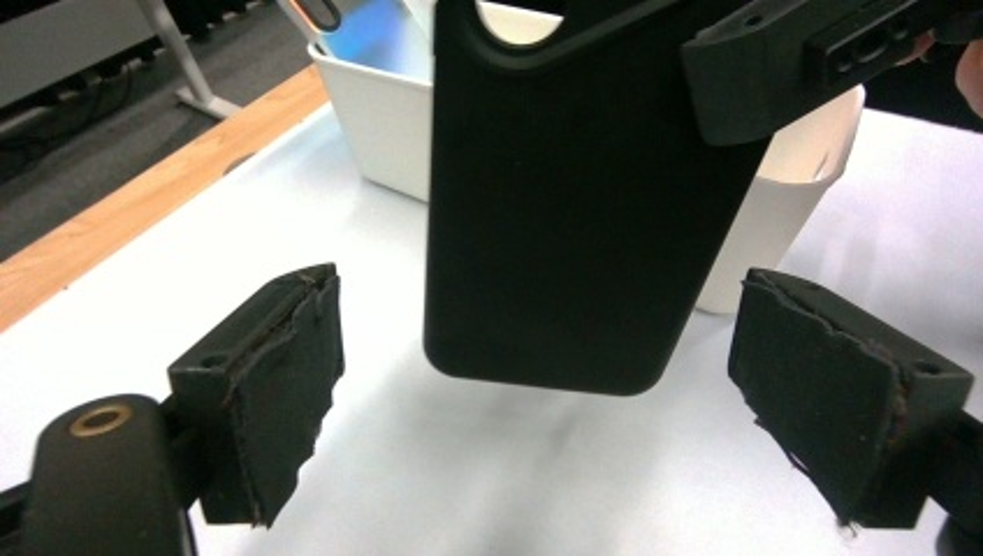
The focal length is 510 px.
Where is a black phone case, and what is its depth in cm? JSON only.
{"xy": [585, 191], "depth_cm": 12.0}
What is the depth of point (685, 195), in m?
0.118
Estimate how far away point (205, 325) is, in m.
0.283
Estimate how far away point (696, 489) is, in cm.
21.0
